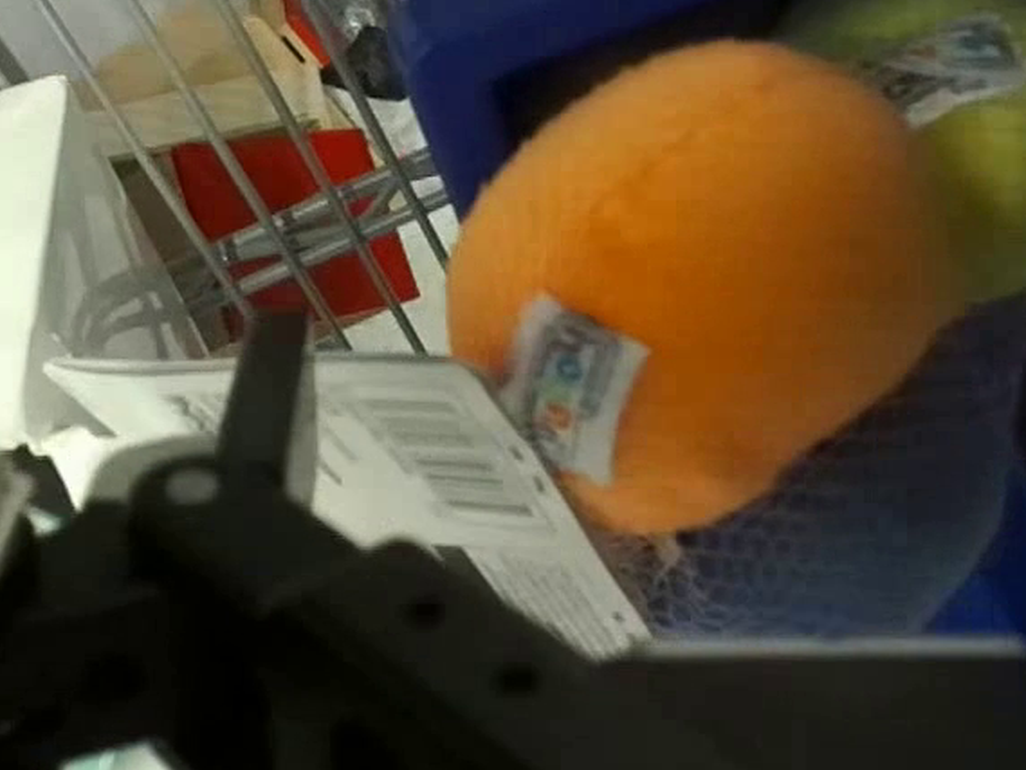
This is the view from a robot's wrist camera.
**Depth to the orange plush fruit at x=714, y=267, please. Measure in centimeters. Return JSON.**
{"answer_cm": 16.7}

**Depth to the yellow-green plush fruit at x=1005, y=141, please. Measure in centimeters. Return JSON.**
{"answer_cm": 18.6}

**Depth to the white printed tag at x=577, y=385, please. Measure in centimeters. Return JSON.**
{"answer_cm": 17.3}

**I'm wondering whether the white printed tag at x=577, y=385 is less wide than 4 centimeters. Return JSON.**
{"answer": true}

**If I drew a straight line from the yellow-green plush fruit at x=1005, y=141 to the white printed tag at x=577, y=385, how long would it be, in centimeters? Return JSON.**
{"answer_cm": 7.1}

